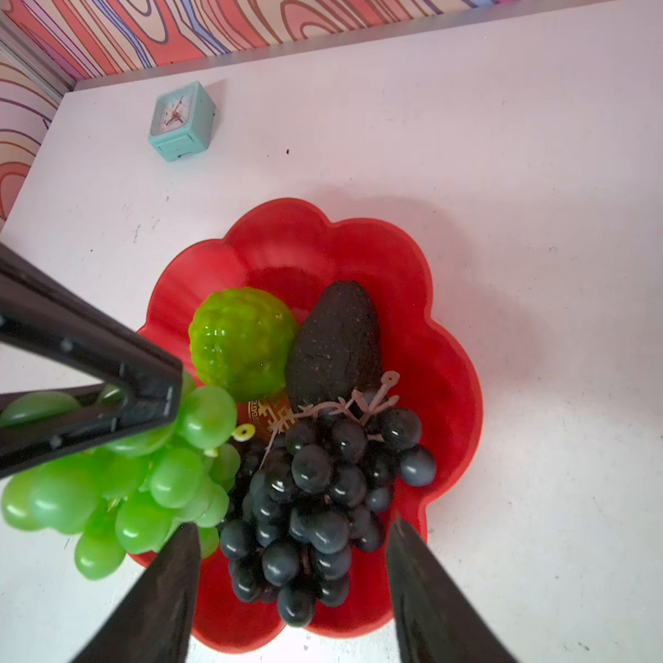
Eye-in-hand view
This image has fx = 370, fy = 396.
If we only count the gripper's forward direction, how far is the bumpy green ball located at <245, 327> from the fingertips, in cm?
15.3 centimetres.
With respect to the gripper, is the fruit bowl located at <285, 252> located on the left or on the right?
Left.
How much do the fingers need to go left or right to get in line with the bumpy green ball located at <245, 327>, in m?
Left: 0.035 metres.
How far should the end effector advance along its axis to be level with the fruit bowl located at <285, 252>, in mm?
219 millimetres.
